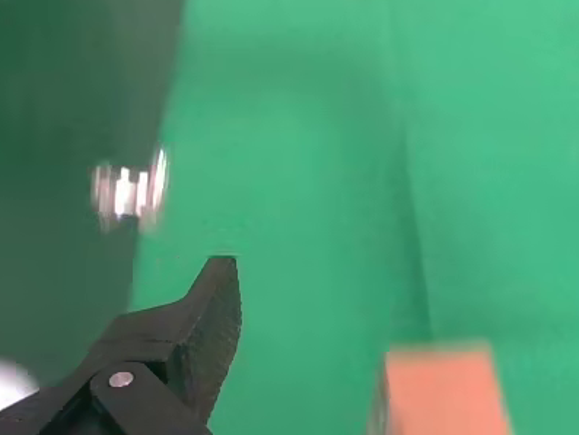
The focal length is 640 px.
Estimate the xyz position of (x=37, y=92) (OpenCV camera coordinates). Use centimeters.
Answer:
(-28.0, -14.1, 78.9)

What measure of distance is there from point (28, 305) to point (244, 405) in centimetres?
22.4

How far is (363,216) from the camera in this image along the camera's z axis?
0.637m

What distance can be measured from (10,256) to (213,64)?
1.017ft

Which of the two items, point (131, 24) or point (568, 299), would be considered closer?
point (568, 299)

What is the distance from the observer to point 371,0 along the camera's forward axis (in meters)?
0.847

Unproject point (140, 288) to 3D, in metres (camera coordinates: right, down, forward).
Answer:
(-0.133, 0.066, 0.616)

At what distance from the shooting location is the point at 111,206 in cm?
67.6

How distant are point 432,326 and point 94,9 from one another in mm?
607

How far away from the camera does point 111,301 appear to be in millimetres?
611

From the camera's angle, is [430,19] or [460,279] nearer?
[460,279]

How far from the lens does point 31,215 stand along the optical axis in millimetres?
681

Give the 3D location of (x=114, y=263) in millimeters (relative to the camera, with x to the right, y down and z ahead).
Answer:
(-161, 44, 636)

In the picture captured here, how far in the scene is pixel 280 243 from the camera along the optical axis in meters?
0.628

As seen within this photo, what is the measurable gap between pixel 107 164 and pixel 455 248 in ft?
1.226

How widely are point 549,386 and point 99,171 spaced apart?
19.50 inches

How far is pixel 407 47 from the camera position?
787mm

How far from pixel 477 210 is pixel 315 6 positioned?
37.7 cm

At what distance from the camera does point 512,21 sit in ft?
2.661

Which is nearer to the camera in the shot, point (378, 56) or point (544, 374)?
point (544, 374)

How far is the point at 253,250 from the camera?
626 millimetres
